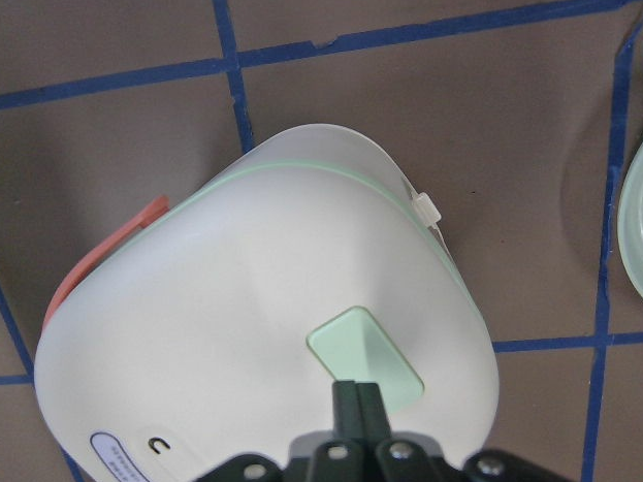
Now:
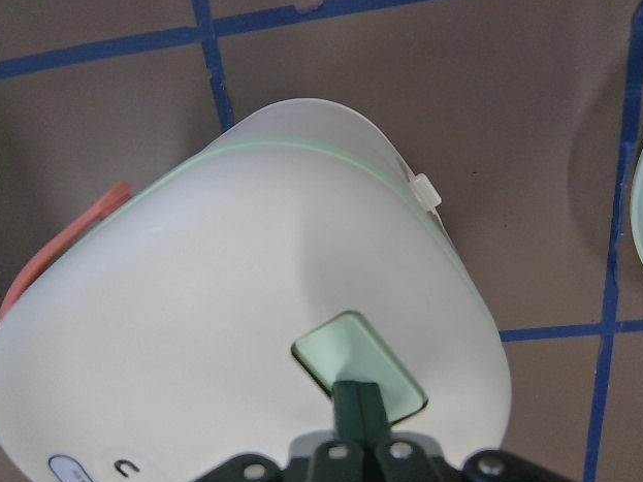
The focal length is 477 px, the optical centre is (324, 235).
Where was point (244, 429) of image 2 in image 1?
[264, 411]
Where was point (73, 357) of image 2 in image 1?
[121, 344]
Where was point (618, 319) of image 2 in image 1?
[610, 332]
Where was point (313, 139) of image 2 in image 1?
[328, 162]
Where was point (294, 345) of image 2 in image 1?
[309, 336]
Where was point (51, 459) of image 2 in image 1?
[92, 436]
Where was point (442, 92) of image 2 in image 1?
[443, 119]
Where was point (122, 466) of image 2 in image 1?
[155, 443]
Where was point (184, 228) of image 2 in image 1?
[219, 235]
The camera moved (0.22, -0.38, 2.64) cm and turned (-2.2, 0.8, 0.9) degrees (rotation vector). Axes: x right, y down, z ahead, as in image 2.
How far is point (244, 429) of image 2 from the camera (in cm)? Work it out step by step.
In image 1: (264, 411)
Lens distortion: small
Without the rotation = (264, 411) rotated by (2.2, -0.8, -0.9) degrees = (261, 392)
Shift in y = 392 - 429 = -37 px
Pixels from centre = 392 - 235 = 157 px
Depth = (focal length · move down - pixels from centre · move ahead) / shift = (477 · (-0.38) - 157 · 2.64) / (-37) = (-181.26 - 414.48) / (-37) = -595.74 / (-37) = 16.1 cm
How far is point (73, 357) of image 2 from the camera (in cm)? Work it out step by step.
In image 1: (121, 344)
Lens distortion: small
Without the rotation = (121, 344) rotated by (2.2, -0.8, -0.9) degrees = (116, 329)
Shift in x = 116 - 73 = 43 px
Pixels from centre = 116 - 324 = -208 px
Depth = (focal length · move right - pixels from centre · move ahead) / shift = (477 · 0.22 - (-208) · 2.64) / 43 = (104.94 - (-549.12)) / 43 = 654.06 / 43 = 15.2 cm
